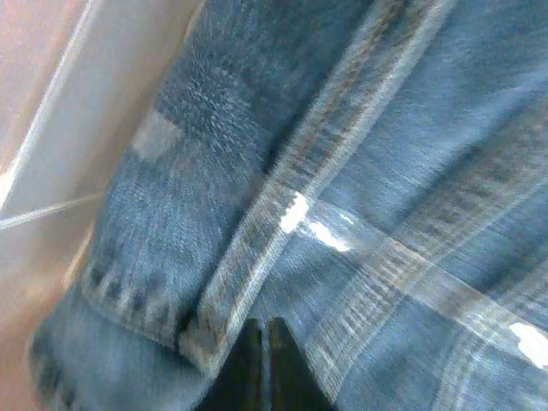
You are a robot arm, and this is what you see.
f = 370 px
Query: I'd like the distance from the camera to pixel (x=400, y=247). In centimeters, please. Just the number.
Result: 11.3
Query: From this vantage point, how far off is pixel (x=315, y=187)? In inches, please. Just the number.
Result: 4.1
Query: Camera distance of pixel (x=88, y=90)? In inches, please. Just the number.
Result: 7.7
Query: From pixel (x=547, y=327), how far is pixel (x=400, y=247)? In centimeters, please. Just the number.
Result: 5.5
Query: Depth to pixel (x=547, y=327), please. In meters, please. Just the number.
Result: 0.118
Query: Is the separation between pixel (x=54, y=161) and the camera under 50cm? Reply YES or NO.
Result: YES
